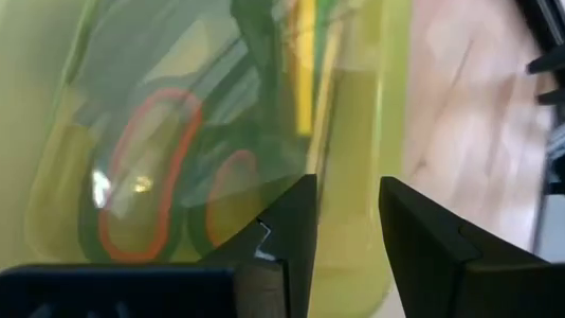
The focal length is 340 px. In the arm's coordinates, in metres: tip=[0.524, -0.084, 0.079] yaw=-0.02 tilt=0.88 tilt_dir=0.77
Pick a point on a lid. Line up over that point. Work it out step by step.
Lid: pixel (346, 149)
Going straight down, the gripper lands at: (256, 197)
Offset right in the image ≈ 0.053 m
Offset up in the image ≈ 0.026 m
Image right, in the arm's axes = (cos(yaw), sin(yaw)) = (cos(-0.02), sin(-0.02)) = (1.000, -0.020)
Image up, in the arm's axes = (-sin(yaw), cos(yaw)) = (0.020, 1.000)
Move = offset right * image right + offset up * image up = 0.053 * (1.000, -0.020) + 0.026 * (0.020, 1.000) = (0.054, 0.025) m
Goal = tip + move = (0.524, -0.084) + (0.054, 0.025) = (0.578, -0.059) m
Distance to move = sqrt(0.054^2 + 0.025^2) = 0.060 m
Lined up before moving (within 0.02 m)? 0.060 >= 0.02, so no
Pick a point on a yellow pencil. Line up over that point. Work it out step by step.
Yellow pencil: pixel (306, 42)
Going straight down, the gripper lands at: (256, 197)
Offset right in the image ≈ 0.023 m
Offset up in the image ≈ 0.079 m
Image right, in the arm's axes = (cos(yaw), sin(yaw)) = (cos(-0.02), sin(-0.02)) = (1.000, -0.020)
Image up, in the arm's axes = (-sin(yaw), cos(yaw)) = (0.020, 1.000)
Move = offset right * image right + offset up * image up = 0.023 * (1.000, -0.020) + 0.079 * (0.020, 1.000) = (0.025, 0.079) m
Goal = tip + move = (0.524, -0.084) + (0.025, 0.079) = (0.549, -0.005) m
Distance to move = sqrt(0.025^2 + 0.079^2) = 0.083 m
Lined up before moving (within 0.02 m)? 0.083 >= 0.02, so no
